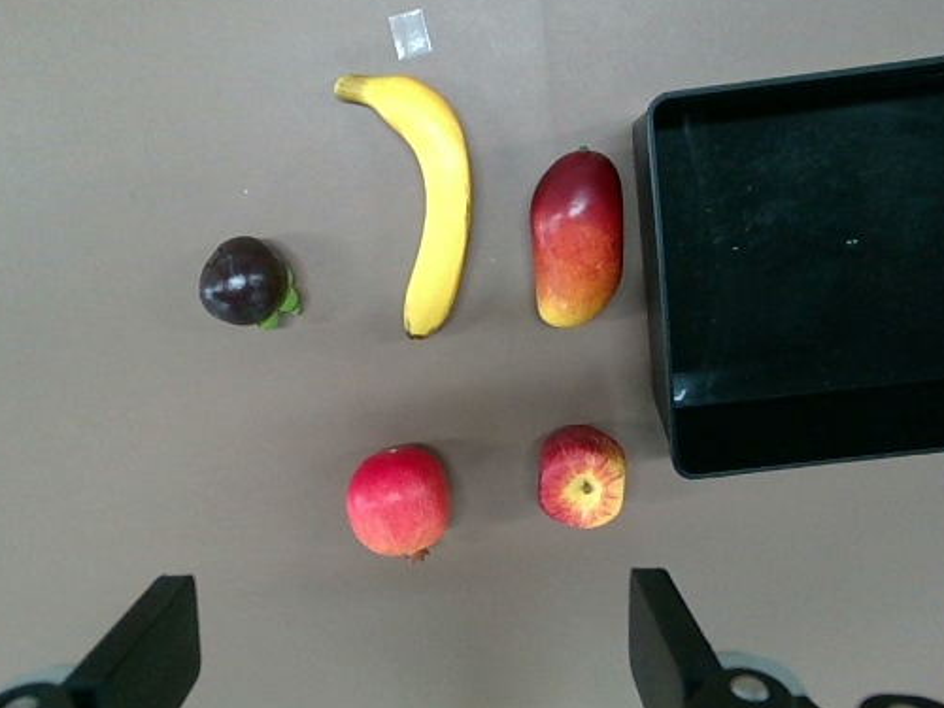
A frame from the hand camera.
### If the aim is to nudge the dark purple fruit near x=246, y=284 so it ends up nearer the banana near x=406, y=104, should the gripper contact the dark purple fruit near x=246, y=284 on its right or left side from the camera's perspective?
left

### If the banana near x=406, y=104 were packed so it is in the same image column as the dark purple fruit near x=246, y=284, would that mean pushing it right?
no

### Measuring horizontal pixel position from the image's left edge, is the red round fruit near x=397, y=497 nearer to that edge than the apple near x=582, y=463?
yes

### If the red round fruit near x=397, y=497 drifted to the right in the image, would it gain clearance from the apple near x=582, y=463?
no

